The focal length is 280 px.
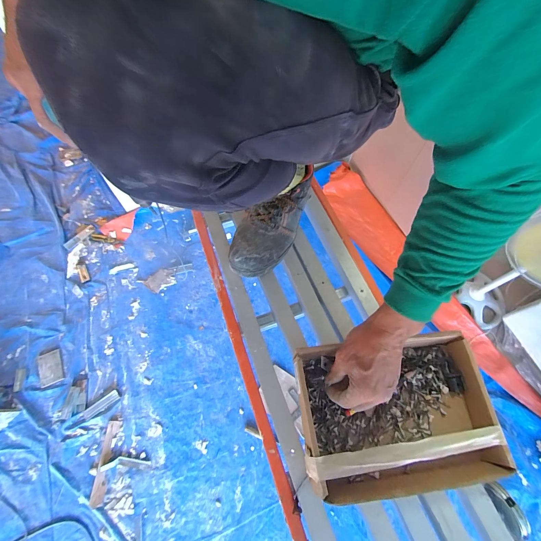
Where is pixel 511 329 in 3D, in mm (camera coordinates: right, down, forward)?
(1320, 325, 1506)

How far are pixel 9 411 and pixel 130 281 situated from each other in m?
0.85

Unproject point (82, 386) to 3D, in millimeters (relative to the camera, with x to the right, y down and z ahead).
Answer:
(-1010, 623, 1479)

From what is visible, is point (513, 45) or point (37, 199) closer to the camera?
point (513, 45)

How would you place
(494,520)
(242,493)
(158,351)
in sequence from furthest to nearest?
(158,351) → (242,493) → (494,520)

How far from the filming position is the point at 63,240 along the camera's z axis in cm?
187.4

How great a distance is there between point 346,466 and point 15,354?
77.36 inches

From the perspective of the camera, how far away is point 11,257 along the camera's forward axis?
72.22 inches

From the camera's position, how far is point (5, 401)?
1.44m

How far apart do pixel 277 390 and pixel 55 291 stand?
1.84 meters

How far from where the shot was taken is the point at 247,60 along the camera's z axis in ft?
0.62

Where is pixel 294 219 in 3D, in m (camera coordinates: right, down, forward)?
(0.048, -0.103, 0.561)

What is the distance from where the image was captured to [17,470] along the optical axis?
1.28 metres

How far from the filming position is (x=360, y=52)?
30.4cm

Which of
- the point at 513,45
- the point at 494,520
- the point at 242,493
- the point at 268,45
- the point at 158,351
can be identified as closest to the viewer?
the point at 513,45

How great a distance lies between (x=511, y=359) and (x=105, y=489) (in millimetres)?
2196

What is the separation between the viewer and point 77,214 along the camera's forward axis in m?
1.95

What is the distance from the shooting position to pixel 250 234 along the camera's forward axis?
53.3 cm

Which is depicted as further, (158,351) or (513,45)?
(158,351)

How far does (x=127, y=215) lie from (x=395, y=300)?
199.1 centimetres

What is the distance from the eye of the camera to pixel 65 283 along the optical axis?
1740 millimetres

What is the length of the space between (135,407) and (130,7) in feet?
5.45
